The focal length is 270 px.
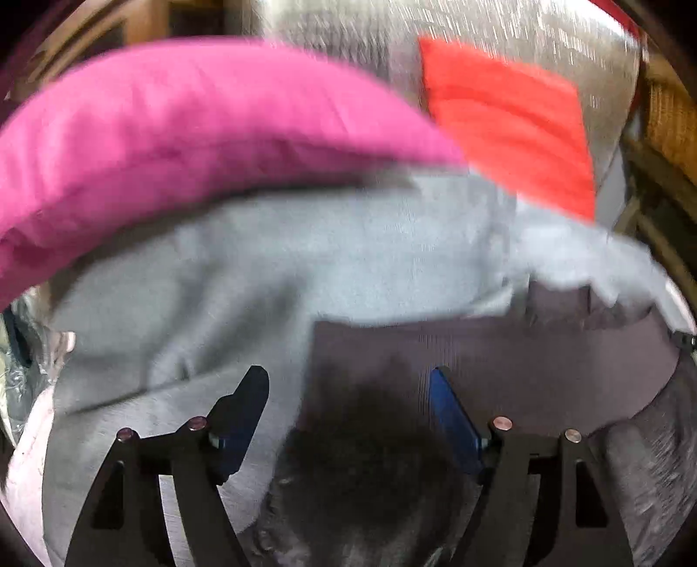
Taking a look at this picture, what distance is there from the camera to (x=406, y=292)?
17.2 cm

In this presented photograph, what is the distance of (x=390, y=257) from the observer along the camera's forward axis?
172 mm

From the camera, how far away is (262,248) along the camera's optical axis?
0.159 metres

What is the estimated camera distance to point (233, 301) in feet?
0.511

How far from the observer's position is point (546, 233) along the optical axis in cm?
26.6

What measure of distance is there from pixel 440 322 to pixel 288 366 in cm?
9.9

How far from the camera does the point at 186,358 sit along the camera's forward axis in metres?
0.150

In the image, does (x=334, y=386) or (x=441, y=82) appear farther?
(x=441, y=82)

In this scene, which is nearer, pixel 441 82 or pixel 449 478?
pixel 449 478

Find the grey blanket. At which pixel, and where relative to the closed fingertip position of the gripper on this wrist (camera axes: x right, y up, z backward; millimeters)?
(305, 262), offset (-27, 57, -32)

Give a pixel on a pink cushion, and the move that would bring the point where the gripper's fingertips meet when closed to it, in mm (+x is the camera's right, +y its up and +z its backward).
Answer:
(196, 131), offset (-61, 101, 52)

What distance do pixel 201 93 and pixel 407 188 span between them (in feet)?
0.526

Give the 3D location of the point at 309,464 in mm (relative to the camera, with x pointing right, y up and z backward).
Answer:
(-21, -86, -119)

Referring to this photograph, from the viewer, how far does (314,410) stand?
13.8 centimetres

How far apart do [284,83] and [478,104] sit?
0.416m

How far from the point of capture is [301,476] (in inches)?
4.52

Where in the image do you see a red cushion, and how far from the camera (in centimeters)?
(510, 118), 32.1 centimeters

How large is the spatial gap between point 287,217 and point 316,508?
0.170m

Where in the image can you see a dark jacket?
[523,371]

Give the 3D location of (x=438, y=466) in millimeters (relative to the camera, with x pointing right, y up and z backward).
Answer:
(46, -88, -114)

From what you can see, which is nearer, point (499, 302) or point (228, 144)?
point (228, 144)
